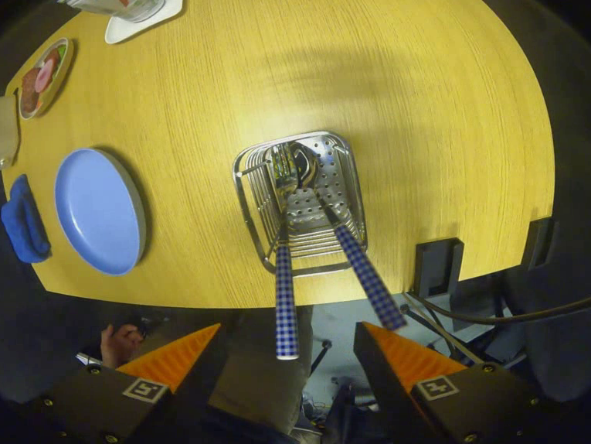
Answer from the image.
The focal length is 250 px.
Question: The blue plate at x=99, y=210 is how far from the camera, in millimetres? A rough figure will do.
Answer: approximately 291 mm

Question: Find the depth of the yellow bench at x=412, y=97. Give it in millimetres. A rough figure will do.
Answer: approximately 204 mm

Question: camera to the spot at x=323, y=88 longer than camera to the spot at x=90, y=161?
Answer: no

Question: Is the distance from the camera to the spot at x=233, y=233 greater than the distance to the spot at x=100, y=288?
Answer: no

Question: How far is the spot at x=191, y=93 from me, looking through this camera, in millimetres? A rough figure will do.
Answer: approximately 226 mm

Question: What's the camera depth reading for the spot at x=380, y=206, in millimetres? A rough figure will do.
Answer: approximately 252 mm

